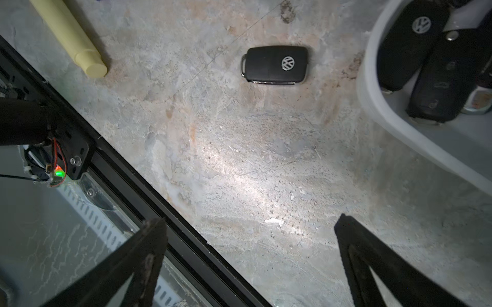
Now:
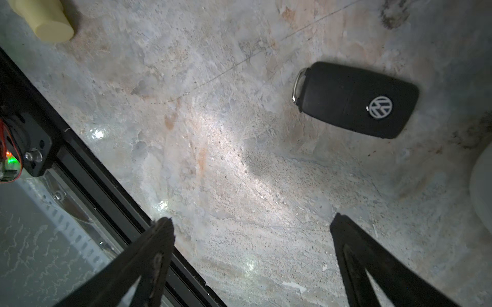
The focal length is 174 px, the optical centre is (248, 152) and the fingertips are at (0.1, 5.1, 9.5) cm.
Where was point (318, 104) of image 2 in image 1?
[254, 71]
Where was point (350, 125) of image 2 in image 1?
[274, 79]
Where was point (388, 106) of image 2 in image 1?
[292, 61]
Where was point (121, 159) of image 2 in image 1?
[137, 150]
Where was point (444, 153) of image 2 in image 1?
[342, 85]
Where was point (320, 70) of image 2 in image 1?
[252, 53]
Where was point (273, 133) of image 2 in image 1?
[236, 102]
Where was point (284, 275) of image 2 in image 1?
[265, 213]
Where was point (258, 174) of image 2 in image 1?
[232, 134]
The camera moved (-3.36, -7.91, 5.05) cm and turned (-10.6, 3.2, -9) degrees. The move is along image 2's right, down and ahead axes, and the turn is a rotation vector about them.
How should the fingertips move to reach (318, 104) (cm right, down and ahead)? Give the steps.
In image 1: (254, 71)
Lens distortion: small, but non-square pixels can throw off triangulation
Estimated depth ≈ 11.4 cm
Right of the camera ≈ 4.6 cm
Down from the camera ≈ -2.9 cm
Offset = (right, down, depth) - fingertips = (4.6, -2.9, 11.4) - (0.1, 5.1, 9.5) = (4.5, -8.0, 1.9) cm
Is that point where the fingertips would close? no
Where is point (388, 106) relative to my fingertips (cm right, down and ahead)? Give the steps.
In image 1: (292, 61)
Lens distortion: small
Without the rotation = (292, 61) rotated by (10.6, -3.2, 9) degrees = (304, 26)
Disparity in x = 304 - 388 = -84 px
Pixels from centre = 304 - 248 = 56 px
Depth = (focal length × move right - pixels from centre × move ahead) / disparity = (174 × (-3.36) - 56 × 5.05) / (-84) = (-584.64 - 282.8) / (-84) = -867.44 / (-84) = 10.3 cm
Right of the camera ≈ 8.4 cm
Down from the camera ≈ -2.5 cm
Offset = (right, down, depth) - fingertips = (8.4, -2.5, 10.3) - (0.1, 5.1, 9.5) = (8.3, -7.6, 0.8) cm
Is that point where the fingertips would close? no
